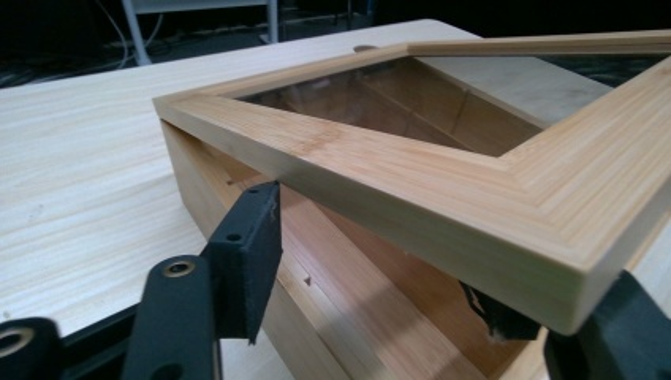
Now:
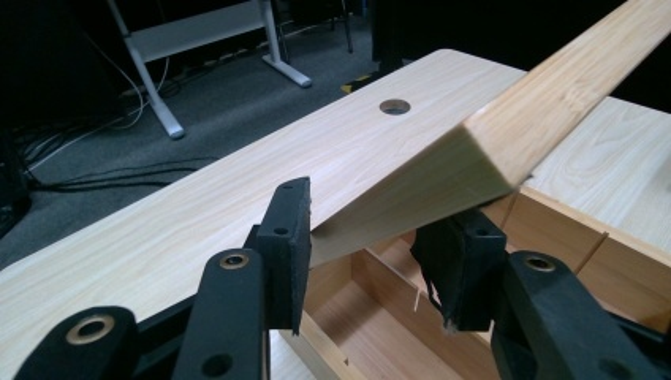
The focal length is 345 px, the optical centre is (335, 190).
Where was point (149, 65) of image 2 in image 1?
[140, 18]
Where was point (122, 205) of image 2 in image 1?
hidden
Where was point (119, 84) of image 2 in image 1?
[106, 35]
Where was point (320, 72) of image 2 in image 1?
hidden
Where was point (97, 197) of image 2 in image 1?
hidden
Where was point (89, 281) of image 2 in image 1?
out of view
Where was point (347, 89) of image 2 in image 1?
hidden
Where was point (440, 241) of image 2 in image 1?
on the gripper
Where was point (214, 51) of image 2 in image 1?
[212, 21]
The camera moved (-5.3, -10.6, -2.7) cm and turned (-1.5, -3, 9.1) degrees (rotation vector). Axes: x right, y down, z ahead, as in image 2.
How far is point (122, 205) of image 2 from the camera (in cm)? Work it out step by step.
Match in image 1: hidden, so can't triangulate
Depth by eye ≈ 136.1 cm
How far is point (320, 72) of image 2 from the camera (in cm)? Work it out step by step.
Match in image 1: hidden, so can't triangulate
Depth by eye ≈ 209.6 cm
